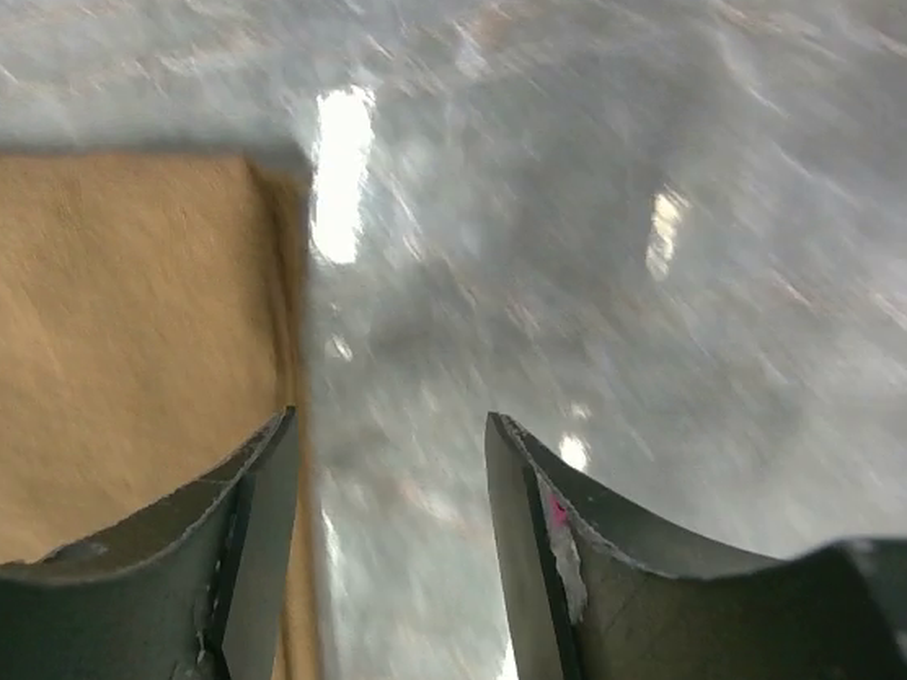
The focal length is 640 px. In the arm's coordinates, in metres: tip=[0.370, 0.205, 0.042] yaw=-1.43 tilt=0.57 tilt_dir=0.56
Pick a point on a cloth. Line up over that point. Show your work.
Cloth: pixel (88, 313)
Going straight down, the gripper lands at: (418, 380)
Gap right in the picture ~ -0.103 m
Gap up in the picture ~ 0.012 m
Picture right, in the arm's axes = (cos(yaw), sin(yaw)) = (cos(-1.43), sin(-1.43)) = (0.140, -0.990)
Picture up, in the arm's axes = (-sin(yaw), cos(yaw)) = (0.990, 0.140)
Move = gap right * picture right + gap up * picture up = -0.103 * (0.140, -0.990) + 0.012 * (0.990, 0.140) = (-0.003, 0.104) m
New position = tip + move = (0.370, 0.205) + (-0.003, 0.104) = (0.367, 0.309) m
Length of the move = sqrt((-0.003)**2 + 0.104**2) = 0.104 m
Lined up to begin with (within 0.02 m)? 0.104 >= 0.02, so no
